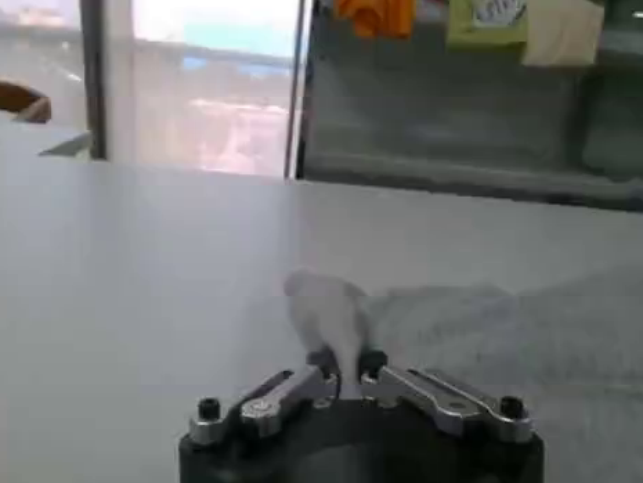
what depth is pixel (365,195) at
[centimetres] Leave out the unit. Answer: 56.6
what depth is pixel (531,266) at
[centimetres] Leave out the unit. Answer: 41.2
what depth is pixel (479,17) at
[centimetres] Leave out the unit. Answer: 105.0
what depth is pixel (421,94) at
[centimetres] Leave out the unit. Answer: 146.8
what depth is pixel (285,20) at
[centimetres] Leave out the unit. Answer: 152.4
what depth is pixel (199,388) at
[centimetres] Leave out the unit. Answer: 20.9
